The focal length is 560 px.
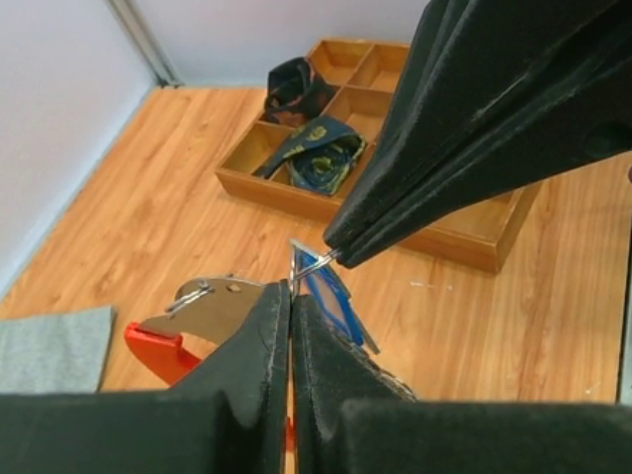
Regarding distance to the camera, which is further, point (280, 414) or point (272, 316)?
point (272, 316)

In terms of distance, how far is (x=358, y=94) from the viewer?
0.69m

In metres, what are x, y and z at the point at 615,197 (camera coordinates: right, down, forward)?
(0.287, -0.038, 0.546)

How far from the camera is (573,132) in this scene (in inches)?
4.19

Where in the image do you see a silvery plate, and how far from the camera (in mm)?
(201, 310), 159 mm

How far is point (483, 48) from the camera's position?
104 millimetres

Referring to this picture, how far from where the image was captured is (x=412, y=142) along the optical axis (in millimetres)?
124

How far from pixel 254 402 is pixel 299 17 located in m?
0.78

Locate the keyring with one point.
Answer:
(163, 345)

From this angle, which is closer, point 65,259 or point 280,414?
point 280,414

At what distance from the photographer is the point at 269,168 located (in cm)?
65.3

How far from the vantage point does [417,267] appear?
0.56 m

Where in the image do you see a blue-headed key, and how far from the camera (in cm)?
(336, 299), 16.0 cm

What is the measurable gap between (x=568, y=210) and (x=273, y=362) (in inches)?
20.72

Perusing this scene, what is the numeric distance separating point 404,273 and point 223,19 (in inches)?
19.84

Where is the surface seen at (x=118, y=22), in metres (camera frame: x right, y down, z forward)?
(-0.315, -0.342, 0.874)

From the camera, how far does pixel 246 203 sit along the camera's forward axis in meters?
0.69

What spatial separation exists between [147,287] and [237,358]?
592mm

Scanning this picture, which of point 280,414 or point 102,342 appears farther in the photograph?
point 102,342

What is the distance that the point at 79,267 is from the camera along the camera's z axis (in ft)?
2.33
